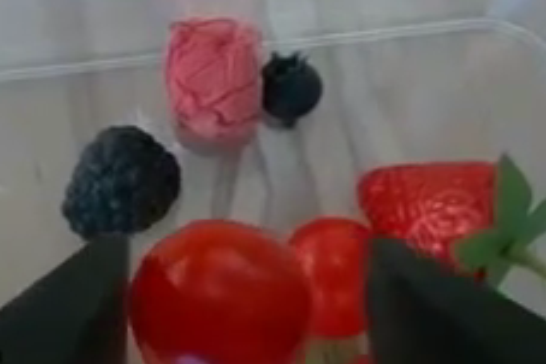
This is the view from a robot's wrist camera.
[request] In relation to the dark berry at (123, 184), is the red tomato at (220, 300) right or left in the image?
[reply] right
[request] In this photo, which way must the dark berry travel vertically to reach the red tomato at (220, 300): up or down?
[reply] down
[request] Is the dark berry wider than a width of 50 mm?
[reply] no
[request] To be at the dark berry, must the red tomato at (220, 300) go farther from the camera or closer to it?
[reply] farther
